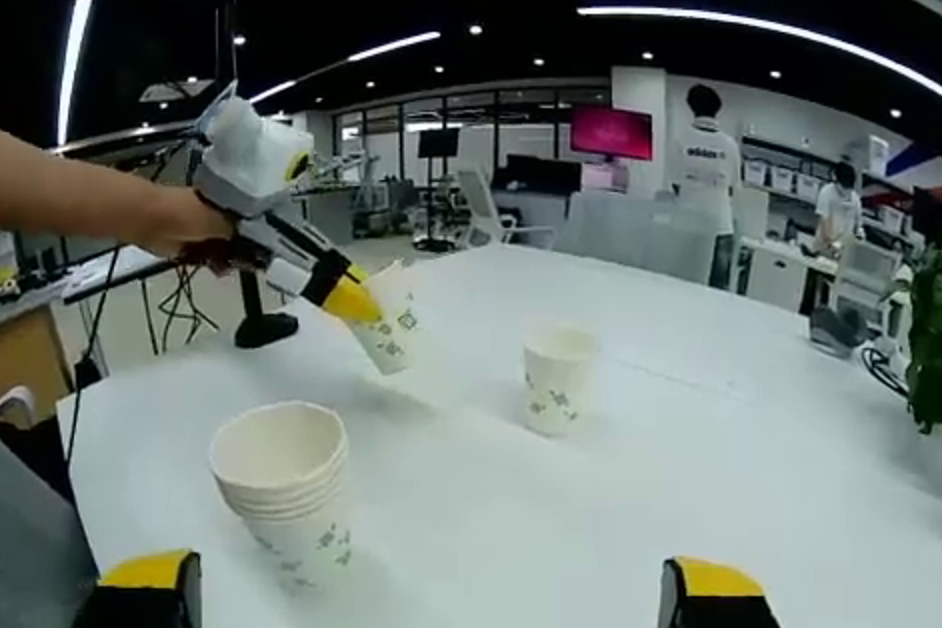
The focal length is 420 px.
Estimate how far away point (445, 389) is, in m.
0.467
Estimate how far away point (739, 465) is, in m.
0.317
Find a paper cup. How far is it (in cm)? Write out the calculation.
Position in the image: (393, 343)
Edge pixels: (375, 274), (392, 373)
Apparent span = √((392 − 375)² + (373 − 274)²) = 100 px
Real span ≈ 8.8 cm
Distance from the camera = focal length × real span / apparent span = 420 × 8.8 / 100 = 37.0 cm
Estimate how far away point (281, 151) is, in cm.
25.9
